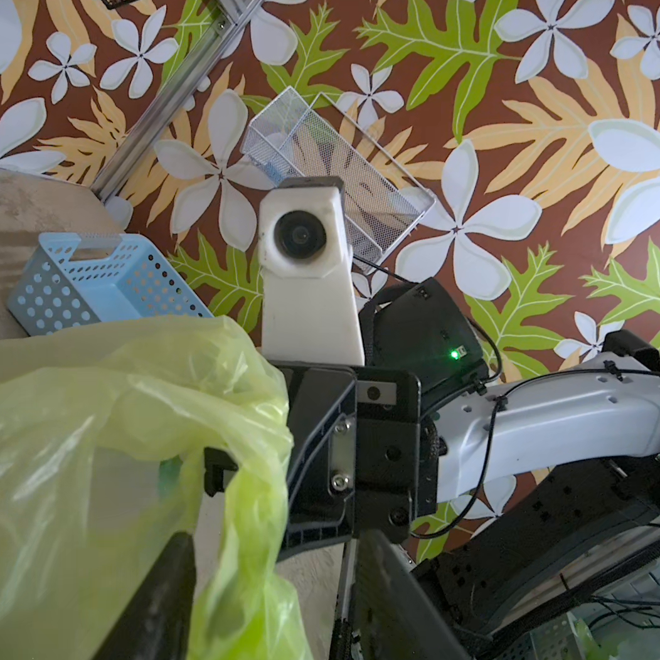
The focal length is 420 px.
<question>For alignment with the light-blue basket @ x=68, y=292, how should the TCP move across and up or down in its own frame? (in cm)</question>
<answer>left 19.8 cm, then down 7.3 cm</answer>
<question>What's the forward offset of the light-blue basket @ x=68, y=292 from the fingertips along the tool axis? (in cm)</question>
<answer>30.6 cm</answer>
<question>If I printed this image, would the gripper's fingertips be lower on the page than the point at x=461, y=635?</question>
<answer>no</answer>
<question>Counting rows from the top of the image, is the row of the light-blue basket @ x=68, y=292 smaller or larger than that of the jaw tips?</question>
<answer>smaller</answer>
